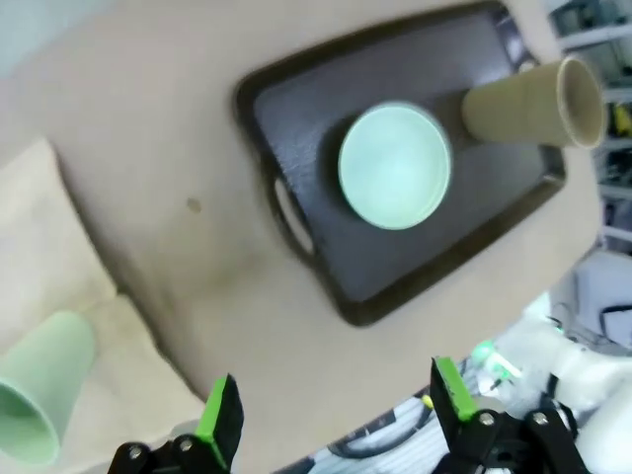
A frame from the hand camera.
- The spot at pixel column 104, row 204 — depth? No need to be exact.
- 0.30 meters.
- Let me know the depth of the dark tray @ column 326, row 268. No need to be exact.
- 0.40 meters.
- Distance from the dark tray @ column 326, row 268 to the spot at pixel column 46, row 233? No need to be exact.
- 0.30 meters.
- I want to know how far the spot at pixel column 83, row 230 is from the camera. No need to be exact.
- 0.29 meters.
- What's the depth to the spot at pixel column 313, row 432? No need to be exact.
- 0.46 meters.
